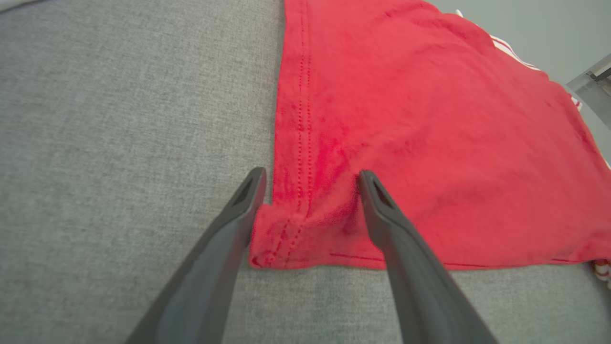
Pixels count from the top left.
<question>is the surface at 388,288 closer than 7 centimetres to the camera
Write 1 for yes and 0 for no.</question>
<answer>0</answer>
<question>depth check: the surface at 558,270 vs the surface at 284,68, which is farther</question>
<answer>The surface at 558,270</answer>
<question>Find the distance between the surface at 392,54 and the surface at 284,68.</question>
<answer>Around 11.1 centimetres</answer>
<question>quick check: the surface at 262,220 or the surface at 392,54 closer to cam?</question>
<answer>The surface at 262,220</answer>
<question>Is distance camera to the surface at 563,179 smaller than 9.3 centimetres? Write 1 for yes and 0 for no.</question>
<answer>0</answer>
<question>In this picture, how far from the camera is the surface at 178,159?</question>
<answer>Around 10.0 centimetres</answer>
